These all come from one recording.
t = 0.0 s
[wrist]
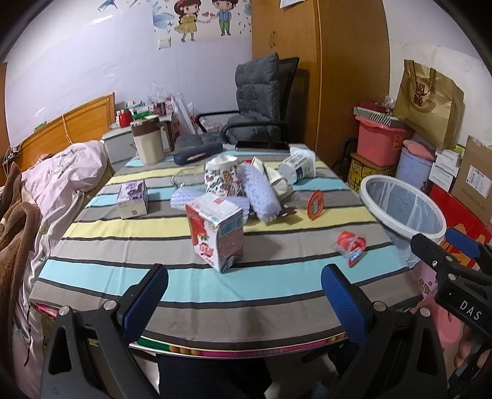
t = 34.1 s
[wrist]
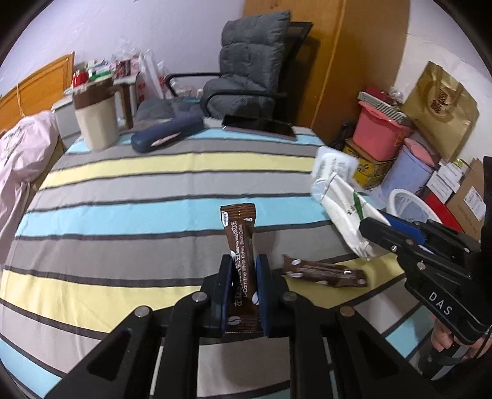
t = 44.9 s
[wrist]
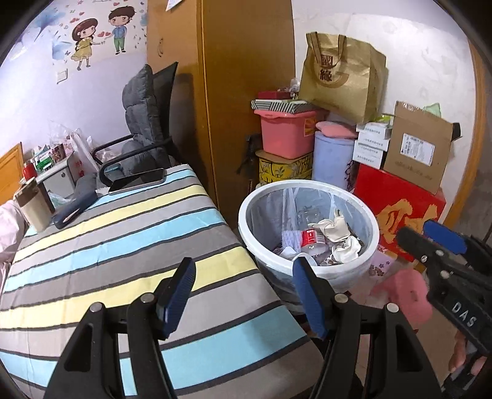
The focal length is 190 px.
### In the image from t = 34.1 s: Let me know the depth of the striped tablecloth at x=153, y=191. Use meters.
Measured from the camera, the striped tablecloth at x=153, y=191 is 0.215 m away.

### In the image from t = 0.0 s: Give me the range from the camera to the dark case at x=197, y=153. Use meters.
The picture puts the dark case at x=197, y=153 at a depth of 0.475 m.

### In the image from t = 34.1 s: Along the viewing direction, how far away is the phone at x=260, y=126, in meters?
The distance from the camera to the phone at x=260, y=126 is 0.373 m.

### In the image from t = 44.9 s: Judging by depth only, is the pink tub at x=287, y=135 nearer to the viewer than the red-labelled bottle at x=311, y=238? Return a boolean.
False

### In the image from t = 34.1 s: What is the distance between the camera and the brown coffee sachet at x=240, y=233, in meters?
Along the camera's viewing axis, the brown coffee sachet at x=240, y=233 is 0.125 m out.

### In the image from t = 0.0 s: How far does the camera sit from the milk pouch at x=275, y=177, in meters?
The camera depth at the milk pouch at x=275, y=177 is 0.288 m.

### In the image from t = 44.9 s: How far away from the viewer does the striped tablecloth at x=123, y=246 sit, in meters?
The camera is separated from the striped tablecloth at x=123, y=246 by 0.257 m.

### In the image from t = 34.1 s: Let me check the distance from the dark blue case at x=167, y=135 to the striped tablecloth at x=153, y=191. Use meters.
From the dark blue case at x=167, y=135 to the striped tablecloth at x=153, y=191 it is 0.124 m.

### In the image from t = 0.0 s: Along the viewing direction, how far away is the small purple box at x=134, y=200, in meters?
Relative to the camera, the small purple box at x=134, y=200 sits at a depth of 0.272 m.

